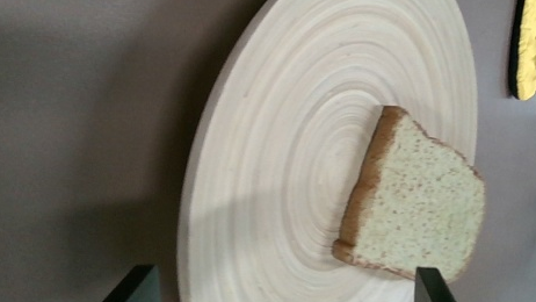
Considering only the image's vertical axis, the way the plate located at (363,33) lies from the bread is up.
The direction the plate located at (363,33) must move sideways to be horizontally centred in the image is left.
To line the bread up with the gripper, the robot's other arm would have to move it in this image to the left.
